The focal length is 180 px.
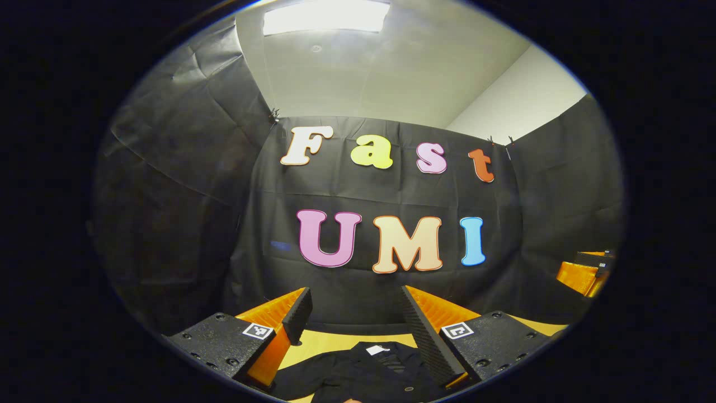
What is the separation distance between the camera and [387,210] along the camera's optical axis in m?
0.807

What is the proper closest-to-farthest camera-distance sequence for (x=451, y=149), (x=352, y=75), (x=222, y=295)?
1. (x=222, y=295)
2. (x=451, y=149)
3. (x=352, y=75)

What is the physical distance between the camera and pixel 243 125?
0.675 meters

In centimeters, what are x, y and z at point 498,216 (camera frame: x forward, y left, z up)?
(66.5, -69.0, -7.1)

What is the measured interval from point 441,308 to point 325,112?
2.697 meters

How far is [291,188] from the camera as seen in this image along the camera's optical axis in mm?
876

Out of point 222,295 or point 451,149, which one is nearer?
point 222,295

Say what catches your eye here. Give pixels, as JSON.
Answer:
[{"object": "wooden table", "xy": [330, 338]}, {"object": "white tag", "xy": [377, 349]}, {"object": "black buttoned garment", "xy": [364, 371]}]

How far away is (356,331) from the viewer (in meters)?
0.640

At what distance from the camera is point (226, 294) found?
23.03 inches

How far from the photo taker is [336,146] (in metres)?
0.957

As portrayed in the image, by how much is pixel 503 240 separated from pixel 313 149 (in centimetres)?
114.5

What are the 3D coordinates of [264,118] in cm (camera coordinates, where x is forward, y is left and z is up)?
(87.2, 57.9, 59.4)

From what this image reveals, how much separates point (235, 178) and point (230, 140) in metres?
0.222

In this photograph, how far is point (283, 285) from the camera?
0.715 metres

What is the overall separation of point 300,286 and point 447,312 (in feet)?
2.585

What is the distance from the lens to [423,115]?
2053mm

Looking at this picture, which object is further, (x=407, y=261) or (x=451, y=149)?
(x=451, y=149)
